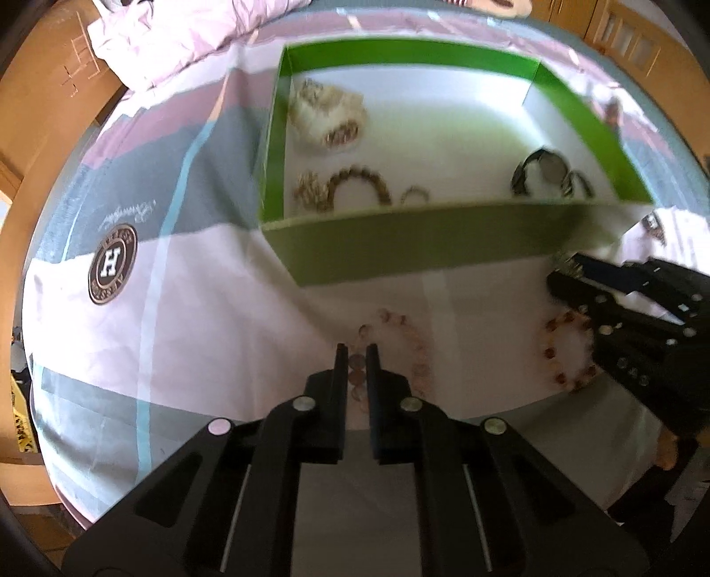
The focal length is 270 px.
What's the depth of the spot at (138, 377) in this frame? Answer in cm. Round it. 15
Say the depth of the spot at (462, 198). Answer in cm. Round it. 19
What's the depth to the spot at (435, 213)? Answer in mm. 105
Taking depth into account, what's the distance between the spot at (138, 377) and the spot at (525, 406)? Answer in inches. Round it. 11
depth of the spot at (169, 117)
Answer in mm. 254
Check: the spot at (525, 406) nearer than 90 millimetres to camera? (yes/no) no
